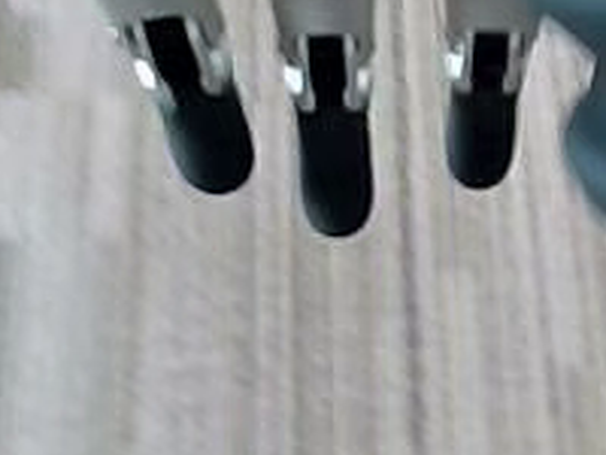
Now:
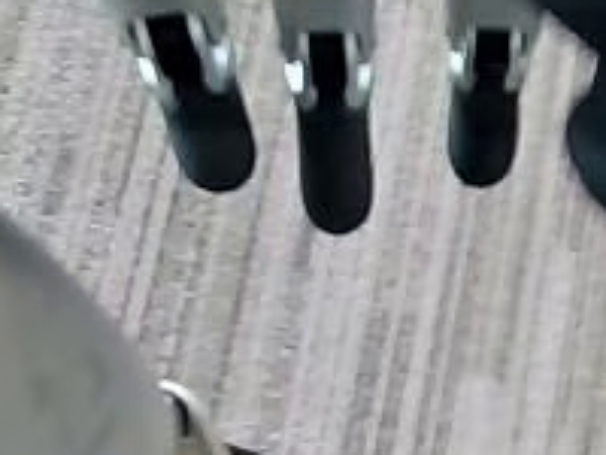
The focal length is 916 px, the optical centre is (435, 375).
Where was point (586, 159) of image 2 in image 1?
on the gripper
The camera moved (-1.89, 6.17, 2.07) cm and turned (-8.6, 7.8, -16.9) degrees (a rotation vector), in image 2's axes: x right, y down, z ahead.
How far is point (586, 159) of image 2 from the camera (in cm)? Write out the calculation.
Match in image 1: it moves with the camera, so can't triangulate
Depth by eye ≈ 6.3 cm
